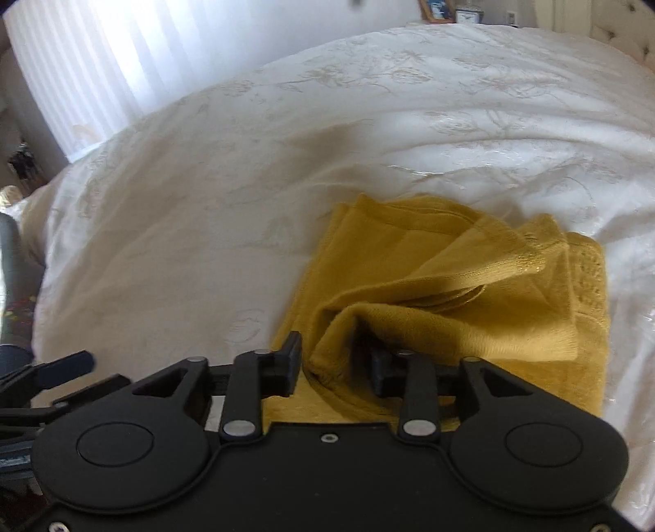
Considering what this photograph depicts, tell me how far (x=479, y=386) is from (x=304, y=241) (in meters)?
0.183

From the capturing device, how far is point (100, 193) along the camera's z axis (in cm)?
34.8

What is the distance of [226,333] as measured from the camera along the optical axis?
0.198m

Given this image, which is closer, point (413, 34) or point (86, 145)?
point (413, 34)

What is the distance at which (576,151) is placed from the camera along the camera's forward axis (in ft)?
0.770

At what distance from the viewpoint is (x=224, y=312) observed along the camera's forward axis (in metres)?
0.209

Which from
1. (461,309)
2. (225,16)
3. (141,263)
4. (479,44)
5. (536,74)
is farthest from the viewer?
(225,16)

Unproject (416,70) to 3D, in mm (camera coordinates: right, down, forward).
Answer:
(132, -305, 384)

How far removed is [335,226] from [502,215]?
0.447 feet

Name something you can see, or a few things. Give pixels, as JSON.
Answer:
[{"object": "yellow garment", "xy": [458, 286]}]

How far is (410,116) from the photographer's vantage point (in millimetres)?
302

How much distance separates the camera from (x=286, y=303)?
20.6cm

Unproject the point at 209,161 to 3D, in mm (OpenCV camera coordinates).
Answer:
(-146, -129, 332)

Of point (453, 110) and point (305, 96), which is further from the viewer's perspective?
point (305, 96)

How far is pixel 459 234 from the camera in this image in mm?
201

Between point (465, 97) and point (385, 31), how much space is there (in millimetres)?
326

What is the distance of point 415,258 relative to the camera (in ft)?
0.649

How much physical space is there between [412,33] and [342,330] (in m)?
0.643
